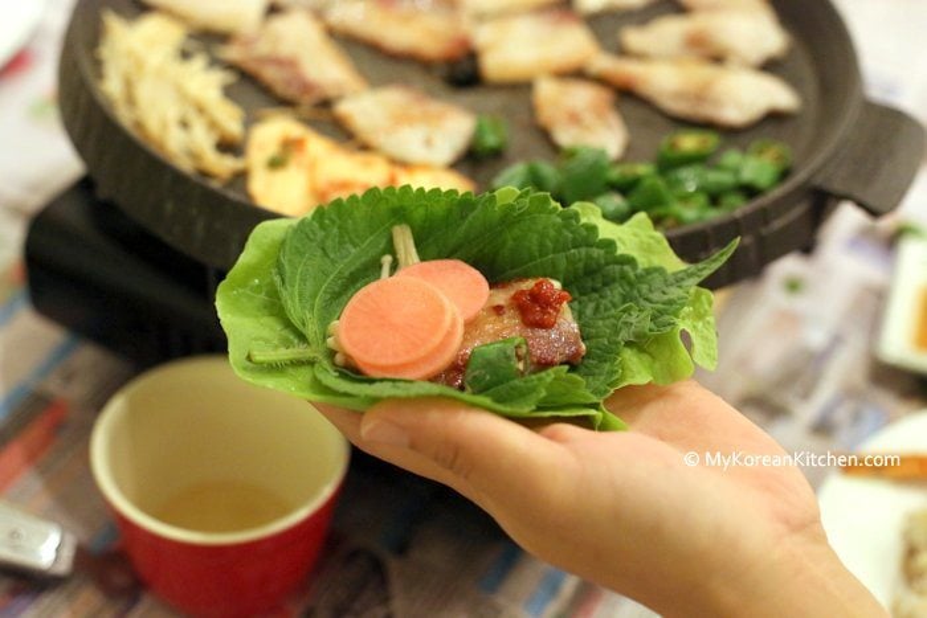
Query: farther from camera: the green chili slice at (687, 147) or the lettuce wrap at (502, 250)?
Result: the green chili slice
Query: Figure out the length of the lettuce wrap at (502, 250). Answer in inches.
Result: 6.3in
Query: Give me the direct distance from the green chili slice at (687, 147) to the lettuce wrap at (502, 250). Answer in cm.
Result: 18.7cm
